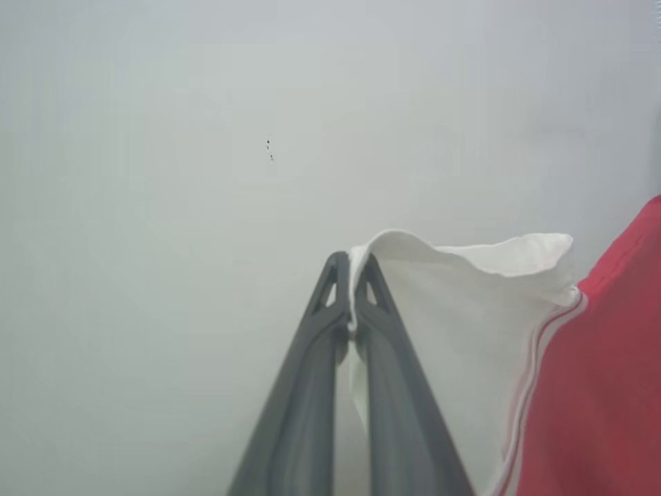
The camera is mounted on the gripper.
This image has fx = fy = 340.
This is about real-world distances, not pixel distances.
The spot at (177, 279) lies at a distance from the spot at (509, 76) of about 77.6cm.
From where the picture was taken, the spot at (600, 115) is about 75.9cm away.
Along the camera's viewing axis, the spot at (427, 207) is 67.3cm out.
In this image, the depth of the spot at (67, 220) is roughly 52.9cm.
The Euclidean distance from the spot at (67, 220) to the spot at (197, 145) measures 22.1cm.
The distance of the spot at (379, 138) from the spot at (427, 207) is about 16.9cm.
